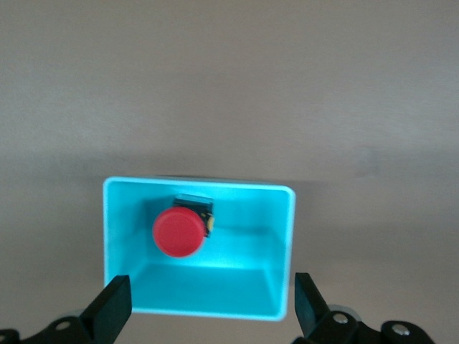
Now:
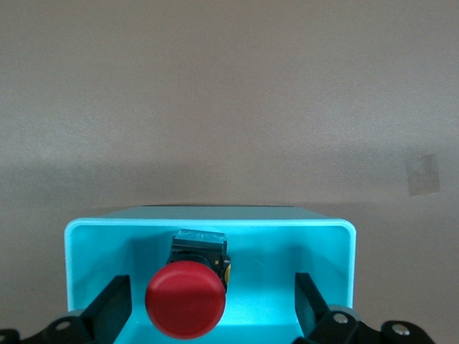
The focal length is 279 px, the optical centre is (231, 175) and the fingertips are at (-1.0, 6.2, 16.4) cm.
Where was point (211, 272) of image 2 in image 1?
[195, 216]
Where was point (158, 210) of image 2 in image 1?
[164, 177]
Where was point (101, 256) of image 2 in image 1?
[124, 207]
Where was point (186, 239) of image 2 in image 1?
[183, 199]
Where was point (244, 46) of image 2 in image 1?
[233, 59]
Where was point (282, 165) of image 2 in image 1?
[258, 150]
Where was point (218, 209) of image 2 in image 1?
[207, 179]
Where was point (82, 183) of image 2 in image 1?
[111, 157]
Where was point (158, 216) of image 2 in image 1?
[165, 178]
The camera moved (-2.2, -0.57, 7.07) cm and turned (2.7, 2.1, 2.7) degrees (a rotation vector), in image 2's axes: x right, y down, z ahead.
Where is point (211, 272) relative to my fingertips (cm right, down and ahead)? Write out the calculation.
In image 1: (195, 216)
Lens distortion: small
Without the rotation = (195, 216) rotated by (-2.7, -2.1, -2.7) degrees = (187, 232)
Shift in y = 232 - 272 = -40 px
Pixels from centre = 232 - 175 = 57 px
Depth = (focal length * move down - pixels from centre * move ahead) / shift = (279 * (-0.57) - 57 * 7.07) / (-40) = (-159.03 - 402.99) / (-40) = -562.02 / (-40) = 14.1 cm
Right of the camera = (x - centre x) * depth / focal length = (211 - 231) * 14.1 / 279 = -1.0 cm
Down from the camera = (y - centre y) * depth / focal length = (272 - 175) * 14.1 / 279 = 4.9 cm
Offset = (right, down, depth) - fingertips = (-1.0, 4.9, 14.1) - (-1.0, 6.2, 16.4) = (0.0, -1.3, -2.3) cm
Is that point where the fingertips would close? maybe
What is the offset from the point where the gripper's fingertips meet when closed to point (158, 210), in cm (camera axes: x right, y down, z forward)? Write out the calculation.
In image 1: (164, 177)
Lens distortion: small
Without the rotation = (164, 177) rotated by (-2.7, -2.1, -2.7) degrees = (153, 194)
Shift in y = 194 - 210 = -16 px
Pixels from centre = 194 - 175 = 19 px
Depth = (focal length * move down - pixels from centre * move ahead) / shift = (279 * (-0.57) - 19 * 7.07) / (-16) = (-159.03 - 134.33) / (-16) = -293.36 / (-16) = 18.3 cm
Right of the camera = (x - centre x) * depth / focal length = (158 - 231) * 18.3 / 279 = -4.8 cm
Down from the camera = (y - centre y) * depth / focal length = (210 - 175) * 18.3 / 279 = 2.3 cm
Offset = (right, down, depth) - fingertips = (-4.8, 2.3, 18.3) - (-1.0, 6.2, 16.4) = (-3.8, -3.9, 1.9) cm
Is that point where the fingertips would close? no
